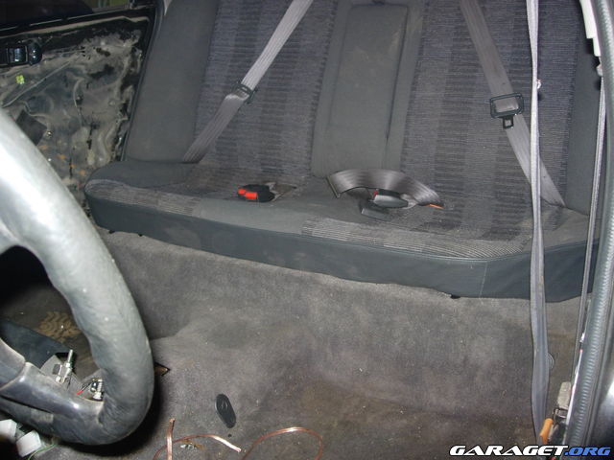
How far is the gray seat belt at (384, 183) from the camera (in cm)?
147.0
